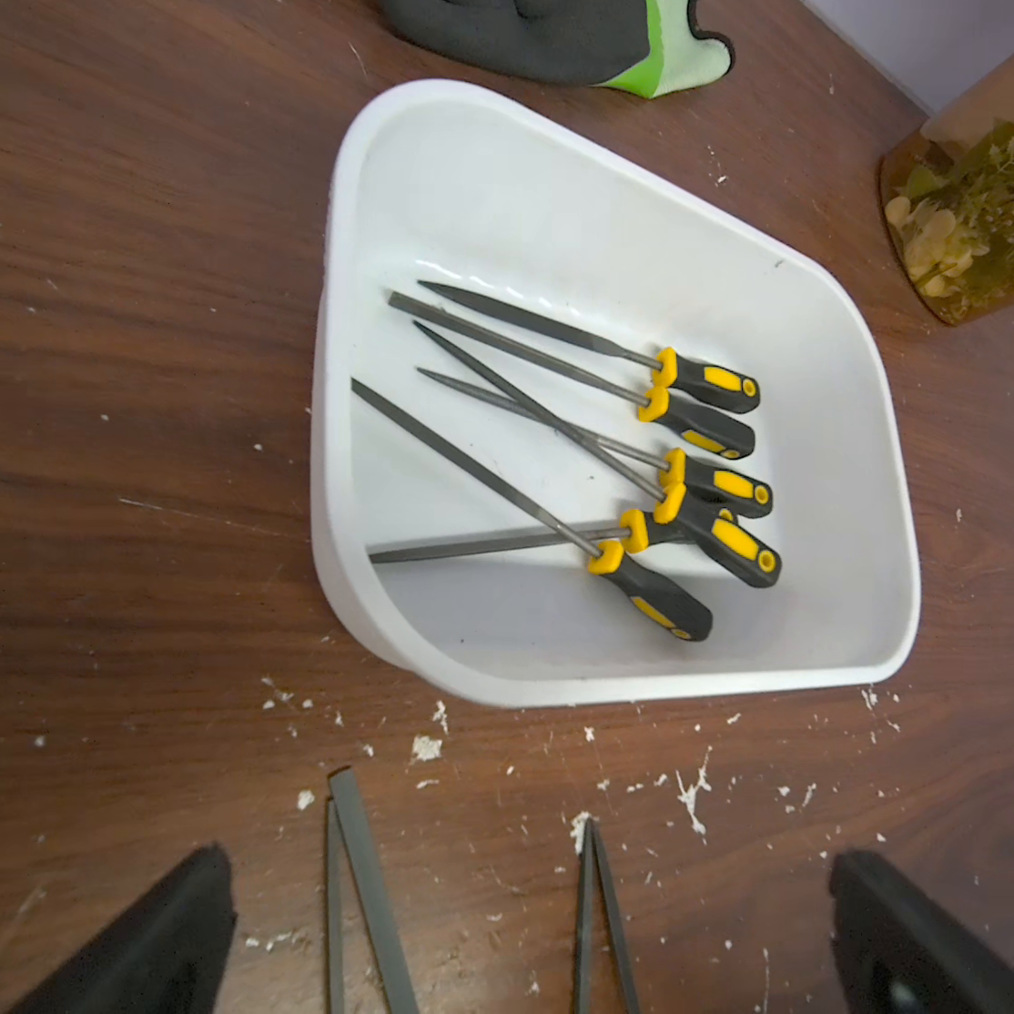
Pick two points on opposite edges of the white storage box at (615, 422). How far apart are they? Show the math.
Real size ≈ 16.2 cm
Endpoints: (615, 154), (615, 702)
Apparent size = 702 - 154 = 548 px
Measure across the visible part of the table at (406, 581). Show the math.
Real size ≈ 30.4 cm
Endpoints: (406, 46), (406, 943)
Apparent size = 943 - 46 = 897 px
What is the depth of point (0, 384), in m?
0.16
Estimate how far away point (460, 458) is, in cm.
21.9
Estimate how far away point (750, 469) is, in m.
0.30
